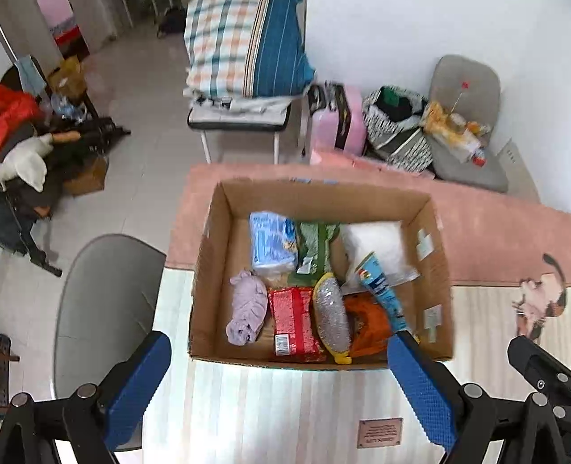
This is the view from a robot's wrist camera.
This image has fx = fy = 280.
Locate a green packet and estimate the distance from the camera (cm). Don't guess: give "NOT_FOUND" if it isn't shown.
column 314, row 247, 42.1 centimetres

Tell which is farther away: the red packet located at column 294, row 323 or pixel column 284, row 70. Don't guess: give "NOT_FOUND" if it isn't shown.
pixel column 284, row 70

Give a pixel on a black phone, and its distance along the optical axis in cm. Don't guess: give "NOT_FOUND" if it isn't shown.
NOT_FOUND

Do you see an orange packet anywhere? Reply YES or NO.
YES.

Can the camera see the light blue pack right now? Reply YES or NO.
YES.

Give me the range from the camera to pixel column 421, row 160. (Unit: cm)
104.4

